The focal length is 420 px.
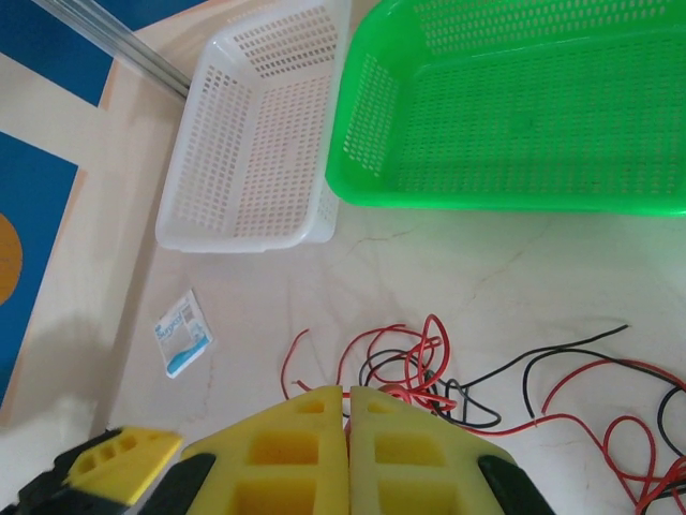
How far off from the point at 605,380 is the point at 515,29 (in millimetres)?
378

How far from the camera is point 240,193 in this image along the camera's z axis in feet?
2.14

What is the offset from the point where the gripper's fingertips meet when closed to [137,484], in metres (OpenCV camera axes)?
(-0.136, 0.116, 0.182)

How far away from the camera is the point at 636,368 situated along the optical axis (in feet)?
1.17

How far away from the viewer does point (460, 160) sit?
48.6cm

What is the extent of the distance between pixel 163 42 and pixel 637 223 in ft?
2.52

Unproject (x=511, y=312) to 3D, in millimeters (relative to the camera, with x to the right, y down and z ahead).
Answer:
(171, 55, 420)

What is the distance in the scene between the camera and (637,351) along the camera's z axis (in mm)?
360

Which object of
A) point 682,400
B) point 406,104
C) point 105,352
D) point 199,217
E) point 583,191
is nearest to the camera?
point 682,400

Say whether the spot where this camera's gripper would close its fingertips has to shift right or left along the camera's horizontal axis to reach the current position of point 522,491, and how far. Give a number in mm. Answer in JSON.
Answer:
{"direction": "right", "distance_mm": 23}

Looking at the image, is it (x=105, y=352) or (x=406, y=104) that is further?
(x=105, y=352)

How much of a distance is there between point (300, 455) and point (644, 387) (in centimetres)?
39.0

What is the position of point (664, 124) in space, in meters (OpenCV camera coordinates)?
(0.304, -0.125, 0.393)

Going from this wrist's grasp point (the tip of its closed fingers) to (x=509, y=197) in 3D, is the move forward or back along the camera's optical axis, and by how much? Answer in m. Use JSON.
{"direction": "forward", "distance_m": 0.258}

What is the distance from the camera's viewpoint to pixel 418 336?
1.510 feet

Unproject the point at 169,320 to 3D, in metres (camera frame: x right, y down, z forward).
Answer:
(-0.267, 0.098, 0.656)

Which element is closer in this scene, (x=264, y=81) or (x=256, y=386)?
(x=256, y=386)

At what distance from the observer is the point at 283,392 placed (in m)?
0.53

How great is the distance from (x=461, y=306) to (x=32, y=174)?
2.129 feet

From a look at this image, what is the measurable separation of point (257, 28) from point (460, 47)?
0.29 m

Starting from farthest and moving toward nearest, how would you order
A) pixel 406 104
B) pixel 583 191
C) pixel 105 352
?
pixel 105 352 > pixel 406 104 > pixel 583 191

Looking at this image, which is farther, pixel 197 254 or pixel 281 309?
pixel 197 254

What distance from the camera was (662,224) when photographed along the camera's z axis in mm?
376

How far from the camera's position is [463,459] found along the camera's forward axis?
0.06 meters

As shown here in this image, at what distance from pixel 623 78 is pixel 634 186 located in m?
0.12

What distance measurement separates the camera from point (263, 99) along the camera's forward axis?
2.251 ft

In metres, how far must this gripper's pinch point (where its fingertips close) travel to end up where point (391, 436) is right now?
0.02
